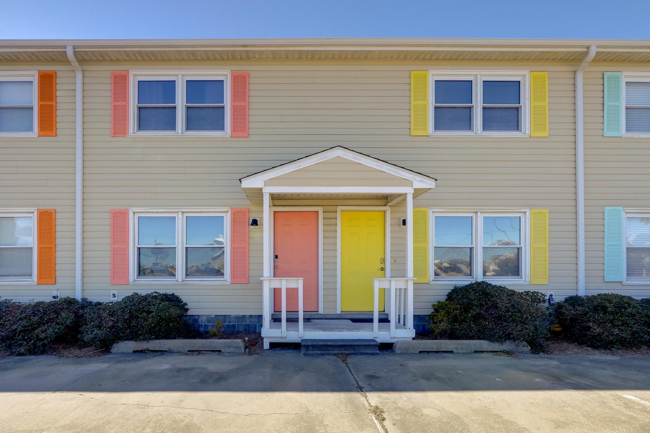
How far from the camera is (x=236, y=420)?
11.7ft

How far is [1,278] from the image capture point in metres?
6.66

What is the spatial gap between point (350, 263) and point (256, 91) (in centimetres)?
369

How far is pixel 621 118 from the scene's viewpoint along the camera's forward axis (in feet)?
22.3

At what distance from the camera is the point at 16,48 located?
6410mm

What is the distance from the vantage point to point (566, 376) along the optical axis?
15.4ft

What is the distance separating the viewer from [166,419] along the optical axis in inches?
142

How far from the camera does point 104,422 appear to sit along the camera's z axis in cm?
355

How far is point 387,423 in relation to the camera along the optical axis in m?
3.51

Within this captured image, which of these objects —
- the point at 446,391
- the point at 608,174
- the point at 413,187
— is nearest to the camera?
the point at 446,391

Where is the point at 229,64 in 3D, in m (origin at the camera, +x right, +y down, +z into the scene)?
(-1.77, -2.83, 6.80)

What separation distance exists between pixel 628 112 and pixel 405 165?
436cm

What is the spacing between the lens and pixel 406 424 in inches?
138

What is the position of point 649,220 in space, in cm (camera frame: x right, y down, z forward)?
(608, 8, 686)

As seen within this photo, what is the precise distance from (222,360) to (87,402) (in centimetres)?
171

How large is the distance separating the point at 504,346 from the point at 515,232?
2289 mm

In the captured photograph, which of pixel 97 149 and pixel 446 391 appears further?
pixel 97 149

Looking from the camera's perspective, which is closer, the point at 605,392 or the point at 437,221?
the point at 605,392

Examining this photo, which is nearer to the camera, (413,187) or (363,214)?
(413,187)

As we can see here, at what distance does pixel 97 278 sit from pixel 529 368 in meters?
7.20

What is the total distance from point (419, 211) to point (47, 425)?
5.85 metres

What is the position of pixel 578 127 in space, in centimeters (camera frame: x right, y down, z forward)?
(469, -165, 678)

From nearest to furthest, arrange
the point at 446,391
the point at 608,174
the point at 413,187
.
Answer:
the point at 446,391 → the point at 413,187 → the point at 608,174
